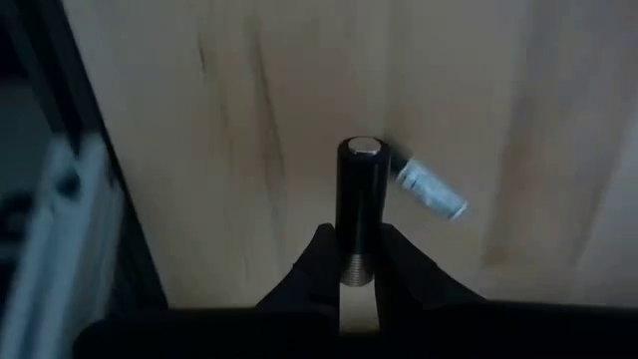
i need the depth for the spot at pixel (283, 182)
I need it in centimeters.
approximately 12.7 cm
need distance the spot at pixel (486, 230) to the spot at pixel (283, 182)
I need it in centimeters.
approximately 8.8 cm
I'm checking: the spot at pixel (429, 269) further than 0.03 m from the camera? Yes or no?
yes
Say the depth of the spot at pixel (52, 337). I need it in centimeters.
approximately 9.5 cm
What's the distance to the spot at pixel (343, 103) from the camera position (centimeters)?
approximately 11.3 cm
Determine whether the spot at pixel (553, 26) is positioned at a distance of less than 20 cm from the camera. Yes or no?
yes
